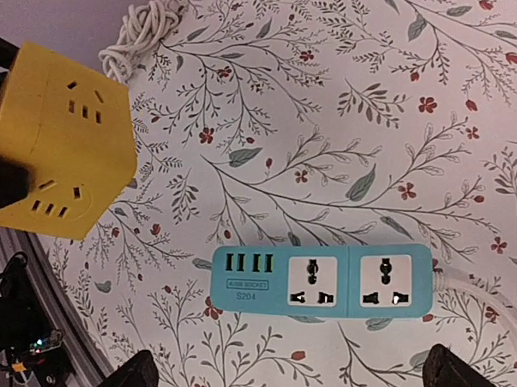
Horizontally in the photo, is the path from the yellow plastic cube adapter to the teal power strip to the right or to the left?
right
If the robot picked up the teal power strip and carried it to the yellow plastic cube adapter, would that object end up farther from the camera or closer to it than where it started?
closer
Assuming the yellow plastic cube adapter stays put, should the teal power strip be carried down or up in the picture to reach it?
up
